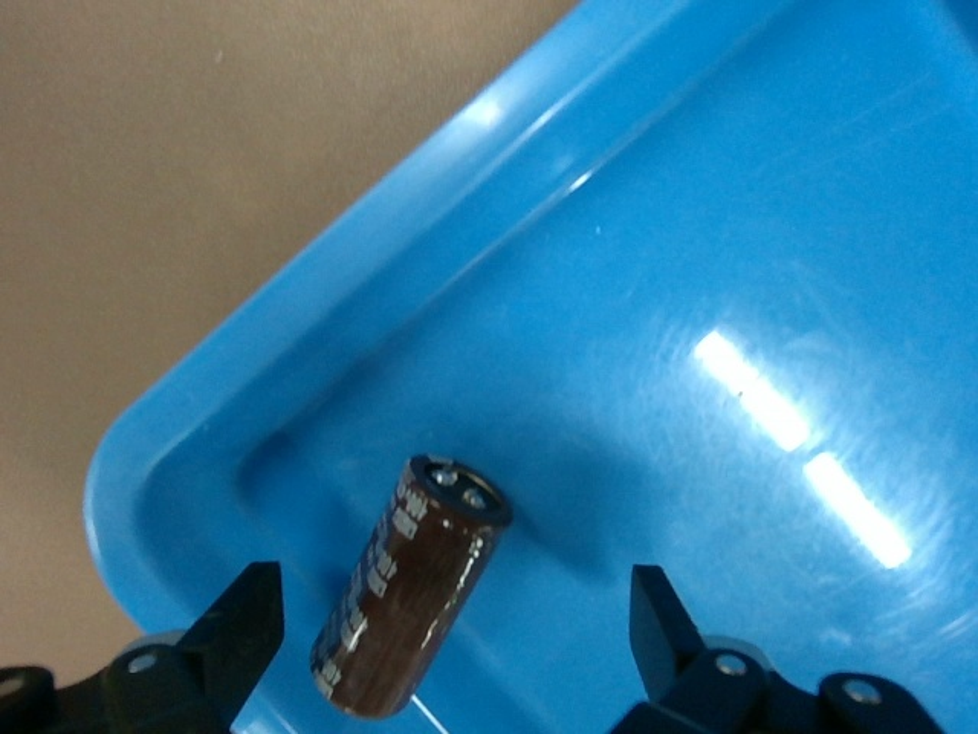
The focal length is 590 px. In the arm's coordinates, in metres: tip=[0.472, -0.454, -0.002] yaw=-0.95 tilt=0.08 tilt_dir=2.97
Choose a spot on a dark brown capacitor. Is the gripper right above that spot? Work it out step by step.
Dark brown capacitor: pixel (408, 587)
Going straight down, the gripper lands at: (456, 597)
Offset right in the picture ~ -0.008 m
Offset up in the picture ~ 0.017 m
Picture right, in the arm's axes = (cos(yaw), sin(yaw)) = (cos(-0.95), sin(-0.95)) = (0.582, -0.813)
Picture up, in the arm's axes = (-sin(yaw), cos(yaw)) = (0.813, 0.582)
Move = offset right * picture right + offset up * picture up = -0.008 * (0.582, -0.813) + 0.017 * (0.813, 0.582) = (0.009, 0.016) m
Goal = tip + move = (0.472, -0.454) + (0.009, 0.016) = (0.481, -0.438) m
Distance to move = sqrt(0.009**2 + 0.016**2) = 0.018 m
Lined up (within 0.02 m)? 0.018 < 0.02, so yes
